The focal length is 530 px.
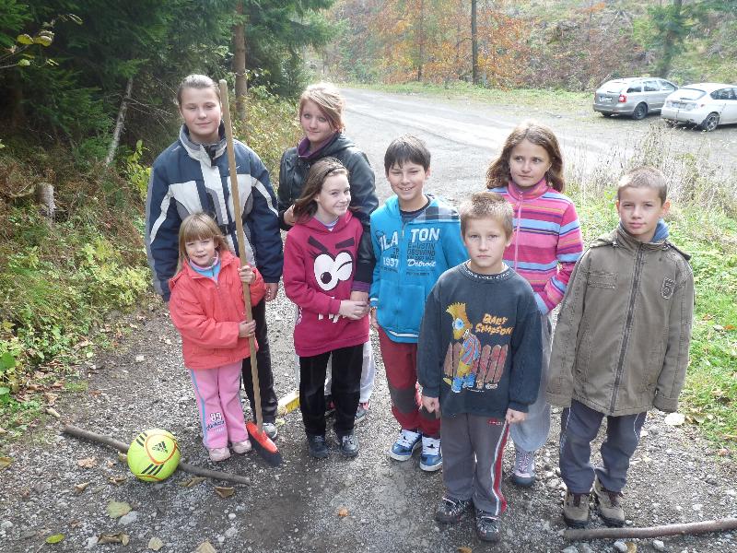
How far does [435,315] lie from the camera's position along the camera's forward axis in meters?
2.74

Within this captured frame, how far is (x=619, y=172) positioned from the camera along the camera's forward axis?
29.1 feet

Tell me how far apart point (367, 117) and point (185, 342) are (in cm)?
1639

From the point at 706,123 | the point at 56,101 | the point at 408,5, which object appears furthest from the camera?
the point at 408,5

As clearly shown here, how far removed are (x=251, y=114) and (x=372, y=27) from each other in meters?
29.0

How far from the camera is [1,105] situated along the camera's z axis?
19.4ft

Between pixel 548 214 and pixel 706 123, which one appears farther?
pixel 706 123

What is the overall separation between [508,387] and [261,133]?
8.93 metres

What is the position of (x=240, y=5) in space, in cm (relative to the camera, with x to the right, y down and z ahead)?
(-232, -494, 958)

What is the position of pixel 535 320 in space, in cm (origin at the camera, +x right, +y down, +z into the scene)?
(84, 22, 264)

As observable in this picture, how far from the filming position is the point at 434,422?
340 cm

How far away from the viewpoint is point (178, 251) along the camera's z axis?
337 cm

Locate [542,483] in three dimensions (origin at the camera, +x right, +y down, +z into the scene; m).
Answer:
(1.12, 1.33, 3.39)

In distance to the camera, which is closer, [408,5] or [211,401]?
[211,401]

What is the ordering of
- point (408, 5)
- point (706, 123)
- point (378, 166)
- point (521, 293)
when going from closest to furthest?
point (521, 293)
point (378, 166)
point (706, 123)
point (408, 5)

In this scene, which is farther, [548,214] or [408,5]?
[408,5]

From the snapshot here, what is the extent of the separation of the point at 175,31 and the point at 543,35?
32670 mm

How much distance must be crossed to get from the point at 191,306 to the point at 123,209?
389 centimetres

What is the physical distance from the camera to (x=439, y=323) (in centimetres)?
276

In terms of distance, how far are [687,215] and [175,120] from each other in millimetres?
7501

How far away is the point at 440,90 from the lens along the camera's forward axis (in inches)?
1128

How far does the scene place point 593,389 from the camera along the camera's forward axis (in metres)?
2.81

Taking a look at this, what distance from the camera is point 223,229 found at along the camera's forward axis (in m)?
3.38
